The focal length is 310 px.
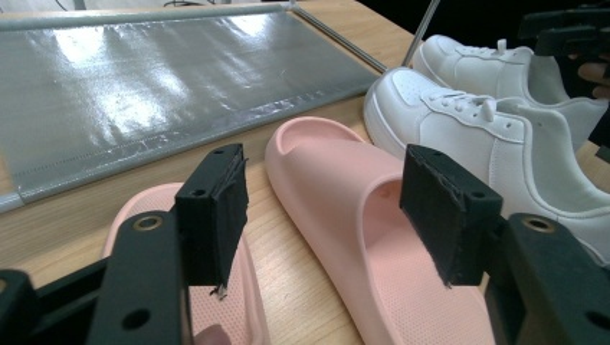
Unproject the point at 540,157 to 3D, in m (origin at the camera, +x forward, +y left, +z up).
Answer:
(0.268, -0.204, 0.013)

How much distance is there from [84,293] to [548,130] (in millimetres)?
327

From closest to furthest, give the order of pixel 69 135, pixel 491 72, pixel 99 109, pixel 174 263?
1. pixel 174 263
2. pixel 69 135
3. pixel 99 109
4. pixel 491 72

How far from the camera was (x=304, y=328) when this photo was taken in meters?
0.20

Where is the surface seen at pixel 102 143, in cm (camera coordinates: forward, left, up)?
(26.3, 17.1, 2.5)

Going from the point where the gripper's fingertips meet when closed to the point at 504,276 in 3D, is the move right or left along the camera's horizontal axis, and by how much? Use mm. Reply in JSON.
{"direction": "right", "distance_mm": 41}

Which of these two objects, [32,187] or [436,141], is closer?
[32,187]

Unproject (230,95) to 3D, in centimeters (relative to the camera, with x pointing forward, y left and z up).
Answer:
(34.9, 8.3, 8.6)

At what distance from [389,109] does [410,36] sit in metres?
0.38

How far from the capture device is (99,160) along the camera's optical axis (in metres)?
0.25

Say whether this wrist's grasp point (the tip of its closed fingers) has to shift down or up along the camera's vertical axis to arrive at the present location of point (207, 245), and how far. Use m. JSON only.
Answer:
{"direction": "down", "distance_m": 0.023}

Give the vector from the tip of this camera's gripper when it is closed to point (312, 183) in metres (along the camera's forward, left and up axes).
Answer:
(0.116, -0.001, -0.012)

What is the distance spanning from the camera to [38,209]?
214 millimetres

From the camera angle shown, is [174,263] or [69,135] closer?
[174,263]

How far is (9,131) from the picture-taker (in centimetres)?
25.0

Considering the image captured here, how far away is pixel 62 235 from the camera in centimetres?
20.7

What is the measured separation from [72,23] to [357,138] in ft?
1.21

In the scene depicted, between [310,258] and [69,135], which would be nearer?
[310,258]

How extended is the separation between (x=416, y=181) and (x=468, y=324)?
0.15m

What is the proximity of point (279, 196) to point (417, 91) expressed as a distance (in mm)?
191

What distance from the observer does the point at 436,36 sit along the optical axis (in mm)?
487

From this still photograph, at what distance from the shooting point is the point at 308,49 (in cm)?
47.1

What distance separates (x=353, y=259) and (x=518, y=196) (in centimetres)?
14.1

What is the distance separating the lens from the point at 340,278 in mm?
213

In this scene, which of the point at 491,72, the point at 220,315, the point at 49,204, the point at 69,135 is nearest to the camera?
the point at 220,315

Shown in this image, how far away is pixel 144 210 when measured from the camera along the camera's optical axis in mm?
204

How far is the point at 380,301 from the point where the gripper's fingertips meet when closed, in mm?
128
